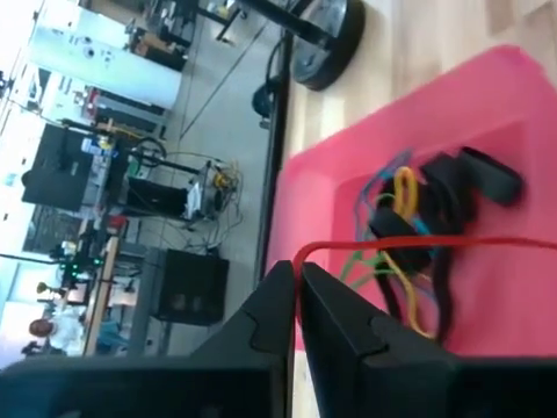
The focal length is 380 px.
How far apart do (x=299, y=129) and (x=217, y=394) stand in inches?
20.30

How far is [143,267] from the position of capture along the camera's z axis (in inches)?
114.38

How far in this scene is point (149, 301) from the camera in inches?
105.12

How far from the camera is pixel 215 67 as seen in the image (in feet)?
14.751

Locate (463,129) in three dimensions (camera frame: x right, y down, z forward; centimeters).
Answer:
(13.9, -6.0, 28.7)

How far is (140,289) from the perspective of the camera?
274.1 cm

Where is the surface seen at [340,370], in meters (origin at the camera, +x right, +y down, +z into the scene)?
(0.011, 0.030, 0.069)

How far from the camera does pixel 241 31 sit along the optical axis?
3.918m

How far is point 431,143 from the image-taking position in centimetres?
31.1

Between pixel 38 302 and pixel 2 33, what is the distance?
9.973 ft

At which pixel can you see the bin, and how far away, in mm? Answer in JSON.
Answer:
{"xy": [434, 203], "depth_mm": 273}

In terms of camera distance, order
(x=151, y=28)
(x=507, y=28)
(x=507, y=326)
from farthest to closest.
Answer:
(x=151, y=28) > (x=507, y=28) > (x=507, y=326)

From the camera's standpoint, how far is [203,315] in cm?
265.5

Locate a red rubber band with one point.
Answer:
(469, 243)

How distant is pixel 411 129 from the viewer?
30.1 cm

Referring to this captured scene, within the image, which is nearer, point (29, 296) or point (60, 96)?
point (29, 296)

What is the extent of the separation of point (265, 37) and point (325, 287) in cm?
356.0

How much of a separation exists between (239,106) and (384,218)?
333.3cm

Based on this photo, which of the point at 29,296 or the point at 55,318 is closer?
the point at 55,318
